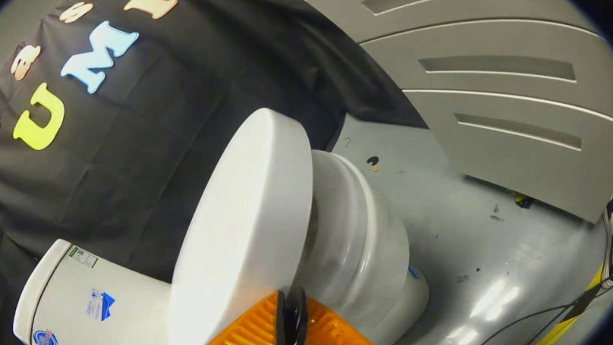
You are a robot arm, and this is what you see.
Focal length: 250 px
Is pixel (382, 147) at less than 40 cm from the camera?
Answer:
no
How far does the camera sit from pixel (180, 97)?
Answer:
85.6 cm
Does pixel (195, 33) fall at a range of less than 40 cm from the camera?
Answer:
no
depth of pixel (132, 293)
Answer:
28.8 cm
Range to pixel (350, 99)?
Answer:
103.1 cm
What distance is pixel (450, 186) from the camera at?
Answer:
52.4 cm
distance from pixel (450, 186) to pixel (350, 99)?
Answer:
66.1 cm
